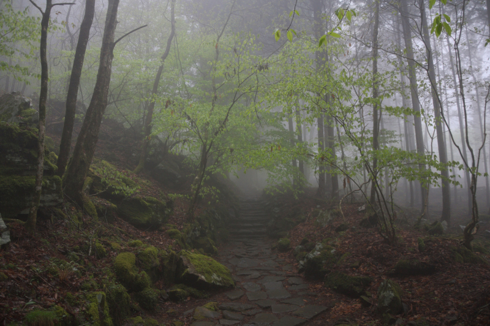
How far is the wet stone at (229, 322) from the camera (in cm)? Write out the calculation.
Edge pixels: (219, 320), (239, 322)
Actual span ≈ 35.4 cm
Apparent span = sqrt((239 - 219)^2 + (322 - 320)^2) = 20 px
Focal length ≈ 250 px
Depth = focal length * actual span / apparent span = 250 * 35.4 / 20 = 442.5 cm
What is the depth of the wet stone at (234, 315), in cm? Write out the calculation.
Edge pixels: (222, 313), (243, 318)
Actual span ≈ 39.4 cm
Apparent span = sqrt((243 - 222)^2 + (318 - 313)^2) = 22 px
Depth = focal length * actual span / apparent span = 250 * 39.4 / 22 = 447.7 cm
